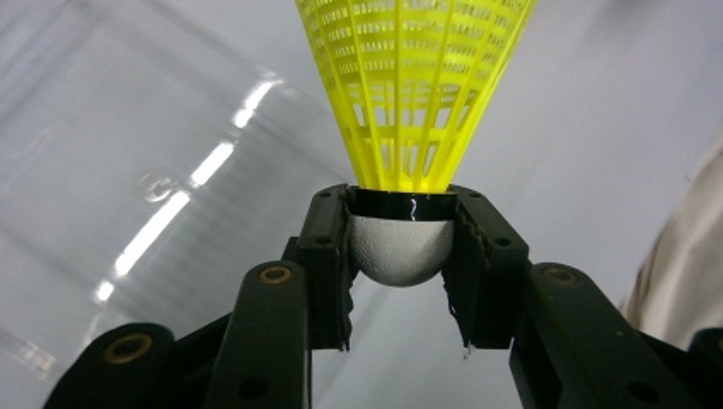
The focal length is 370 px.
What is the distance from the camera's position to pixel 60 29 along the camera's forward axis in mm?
242

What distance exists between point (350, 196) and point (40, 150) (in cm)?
24.3

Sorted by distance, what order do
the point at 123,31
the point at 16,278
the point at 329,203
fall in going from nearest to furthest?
the point at 329,203 → the point at 16,278 → the point at 123,31

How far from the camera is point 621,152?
279 millimetres

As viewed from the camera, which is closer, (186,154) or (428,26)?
(428,26)

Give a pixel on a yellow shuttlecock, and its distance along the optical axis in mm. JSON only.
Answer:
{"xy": [413, 94], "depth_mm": 79}

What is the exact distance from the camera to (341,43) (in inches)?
3.13

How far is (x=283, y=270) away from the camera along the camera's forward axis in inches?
2.87

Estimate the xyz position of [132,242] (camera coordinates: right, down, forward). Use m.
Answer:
(-0.144, 0.024, 0.231)

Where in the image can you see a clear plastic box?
[104,171]

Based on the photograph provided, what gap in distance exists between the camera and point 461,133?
8.6 centimetres

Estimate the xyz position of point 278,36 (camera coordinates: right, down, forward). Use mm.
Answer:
(-58, -118, 258)

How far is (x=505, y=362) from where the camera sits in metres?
0.25

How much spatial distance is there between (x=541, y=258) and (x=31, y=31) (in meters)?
0.37

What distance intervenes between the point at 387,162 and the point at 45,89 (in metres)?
0.27

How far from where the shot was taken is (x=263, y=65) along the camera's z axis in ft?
0.83

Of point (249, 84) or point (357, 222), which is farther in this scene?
point (249, 84)

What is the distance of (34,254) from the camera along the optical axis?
0.22 metres

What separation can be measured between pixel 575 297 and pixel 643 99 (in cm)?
30.4
